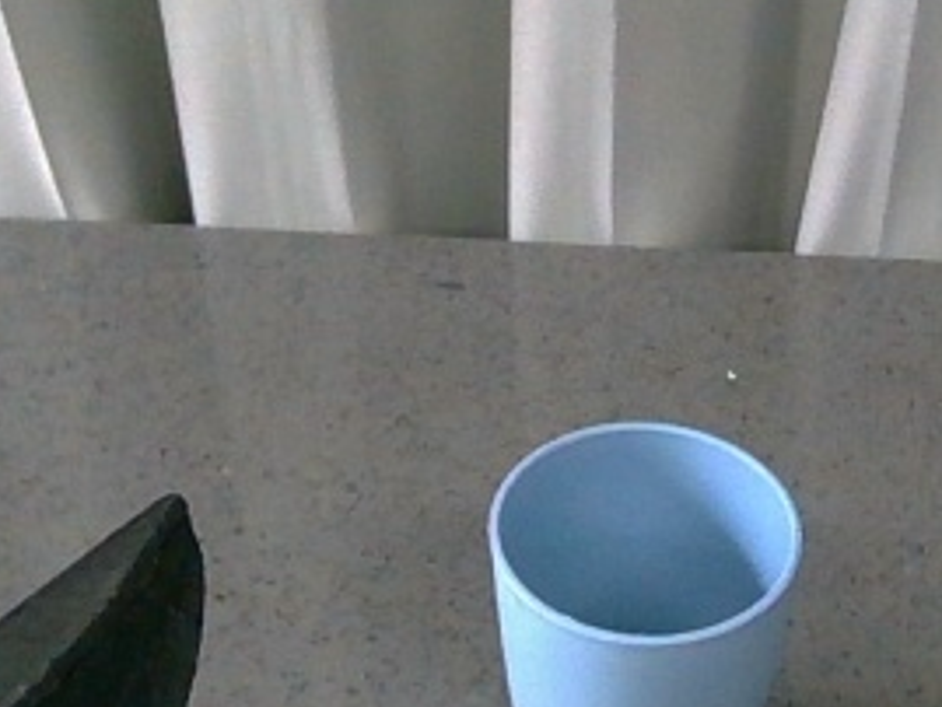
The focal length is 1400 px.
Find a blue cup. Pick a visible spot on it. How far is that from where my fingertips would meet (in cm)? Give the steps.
Where the fingertips would meet: at (760, 548), depth ~ 10.2 cm
Blue cup: at (646, 533), depth ~ 39.0 cm
Ahead = object depth - fingertip depth = 39.0 - 10.2 = 28.8 cm
Right of the fingertips ~ -0.7 cm
Down from the fingertips ~ 5.7 cm
Total distance = sqrt(ahead**2 + right**2 + down**2) = sqrt(28.8**2 + (-0.7)**2 + 5.7**2) = 29.4 cm
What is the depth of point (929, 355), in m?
0.581
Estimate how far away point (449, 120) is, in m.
0.654
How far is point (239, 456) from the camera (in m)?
0.518
